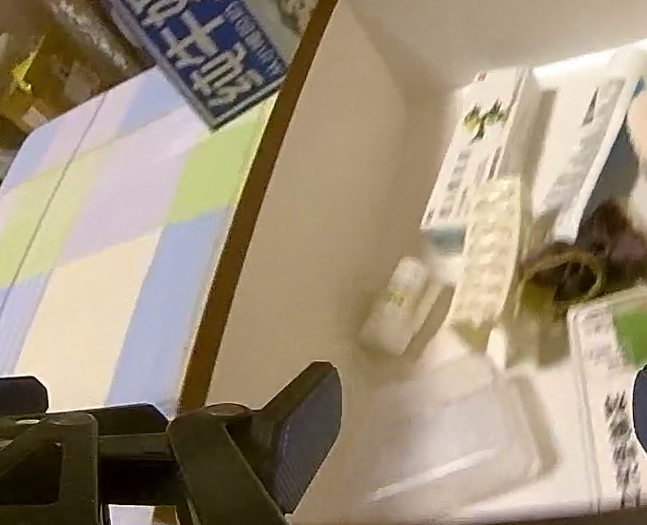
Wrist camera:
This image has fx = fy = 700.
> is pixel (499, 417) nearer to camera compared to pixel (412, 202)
yep
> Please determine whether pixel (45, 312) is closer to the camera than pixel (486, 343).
nope
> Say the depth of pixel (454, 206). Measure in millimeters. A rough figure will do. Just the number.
378
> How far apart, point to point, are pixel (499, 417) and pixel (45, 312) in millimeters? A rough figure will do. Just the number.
445
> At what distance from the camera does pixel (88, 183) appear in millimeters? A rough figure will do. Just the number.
714
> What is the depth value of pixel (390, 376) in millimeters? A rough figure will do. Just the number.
368
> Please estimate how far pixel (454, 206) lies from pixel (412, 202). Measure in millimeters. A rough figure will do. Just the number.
61
